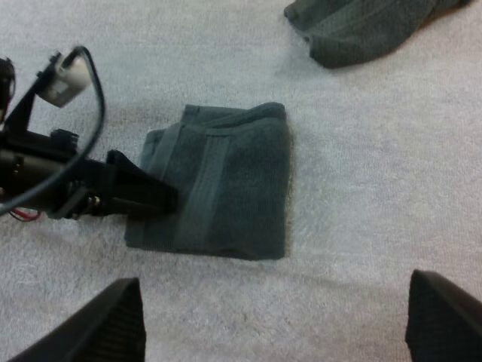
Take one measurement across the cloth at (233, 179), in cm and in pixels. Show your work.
Real size ≈ 14.0 cm
Endpoints: (152, 175), (287, 182)
Size in the image = √((287 - 152)² + (182 - 175)²) = 135 px
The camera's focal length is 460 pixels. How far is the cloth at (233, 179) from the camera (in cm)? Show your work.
Distance from the camera = focal length · real size / size in the image = 460 · 14.0 / 135 = 47.7 cm
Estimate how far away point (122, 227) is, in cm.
46.1
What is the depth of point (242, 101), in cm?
49.0
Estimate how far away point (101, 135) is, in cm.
50.5
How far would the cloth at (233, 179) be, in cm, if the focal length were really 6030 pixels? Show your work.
Distance from the camera = focal length · real size / size in the image = 6030 · 14.0 / 135 = 625.3 cm
